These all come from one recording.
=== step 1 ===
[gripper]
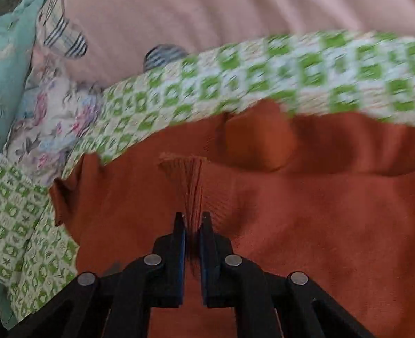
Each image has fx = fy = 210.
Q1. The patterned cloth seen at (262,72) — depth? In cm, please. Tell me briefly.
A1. 27.0 centimeters, roughly.

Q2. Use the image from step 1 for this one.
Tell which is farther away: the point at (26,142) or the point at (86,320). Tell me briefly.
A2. Probably the point at (26,142).

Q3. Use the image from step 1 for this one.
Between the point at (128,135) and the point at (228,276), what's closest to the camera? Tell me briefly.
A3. The point at (228,276) is closer.

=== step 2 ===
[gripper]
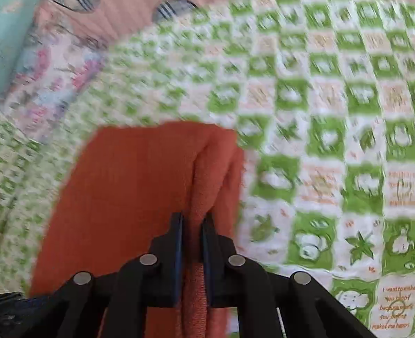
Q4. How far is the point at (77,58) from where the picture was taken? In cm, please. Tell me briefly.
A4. About 45.6 centimeters from the camera.

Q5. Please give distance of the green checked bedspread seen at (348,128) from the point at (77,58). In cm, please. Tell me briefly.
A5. About 62.9 centimeters.

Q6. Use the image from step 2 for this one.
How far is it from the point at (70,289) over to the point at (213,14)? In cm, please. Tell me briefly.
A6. I get 40.6 centimeters.

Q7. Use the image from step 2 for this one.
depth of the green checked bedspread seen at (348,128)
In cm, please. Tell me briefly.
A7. About 17.2 centimeters from the camera.

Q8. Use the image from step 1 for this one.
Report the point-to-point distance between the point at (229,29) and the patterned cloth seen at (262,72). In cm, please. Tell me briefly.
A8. ~8.9 centimeters

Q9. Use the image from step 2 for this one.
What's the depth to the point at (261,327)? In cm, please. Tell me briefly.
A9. I'd estimate 4.8 centimeters.

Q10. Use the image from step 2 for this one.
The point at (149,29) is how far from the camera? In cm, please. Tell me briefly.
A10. It's roughly 38.2 centimeters from the lens.

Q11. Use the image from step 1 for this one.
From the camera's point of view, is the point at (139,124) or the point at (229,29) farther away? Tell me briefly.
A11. The point at (139,124) lies farther out.

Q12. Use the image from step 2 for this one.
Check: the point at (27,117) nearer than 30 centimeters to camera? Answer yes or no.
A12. no

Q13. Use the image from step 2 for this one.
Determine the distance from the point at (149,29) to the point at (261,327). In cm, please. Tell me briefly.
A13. About 50.3 centimeters, straight-line.

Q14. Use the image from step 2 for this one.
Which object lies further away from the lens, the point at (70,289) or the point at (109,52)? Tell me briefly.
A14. My answer is the point at (109,52).

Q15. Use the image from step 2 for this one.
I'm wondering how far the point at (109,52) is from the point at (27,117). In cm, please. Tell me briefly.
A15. 29.4 centimeters or so.

